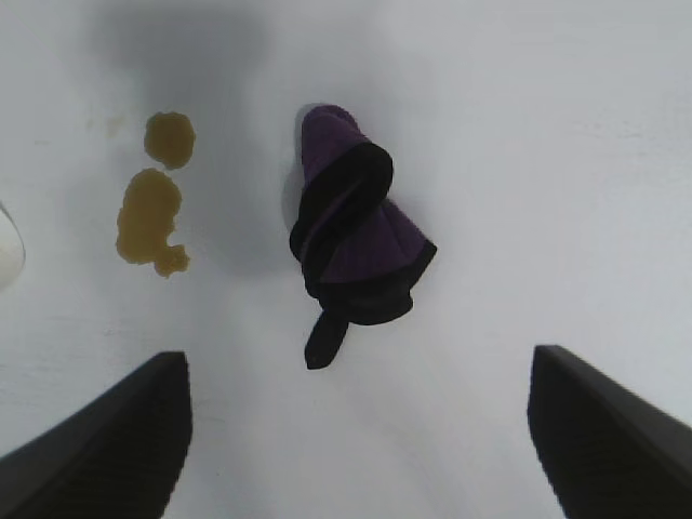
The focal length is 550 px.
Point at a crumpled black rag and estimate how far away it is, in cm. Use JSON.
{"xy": [351, 243], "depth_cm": 25.1}
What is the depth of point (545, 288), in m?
0.270
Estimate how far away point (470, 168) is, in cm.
27.2
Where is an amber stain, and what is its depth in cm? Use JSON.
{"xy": [151, 211], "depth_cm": 31.4}
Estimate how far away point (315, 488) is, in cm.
31.0
